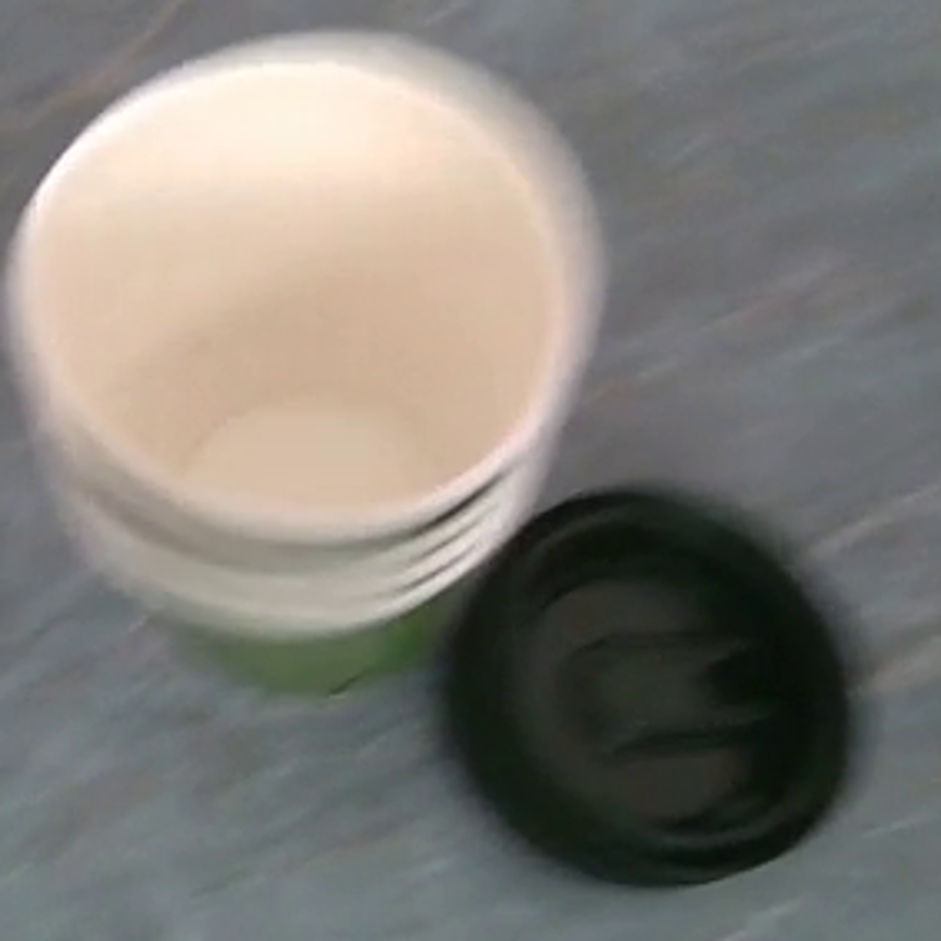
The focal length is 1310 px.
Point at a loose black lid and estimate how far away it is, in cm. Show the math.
Position in the image: (650, 689)
Endpoints: (503, 819), (790, 573)
Apparent span = √((790 - 503)² + (819 - 573)²) = 378 px
Physical span ≈ 8.9 cm
Distance = focal length · physical span / apparent span = 1310 · 8.9 / 378 = 30.8 cm
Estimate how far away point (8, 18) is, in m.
0.434
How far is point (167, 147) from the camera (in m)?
0.210
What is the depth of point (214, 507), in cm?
18.8
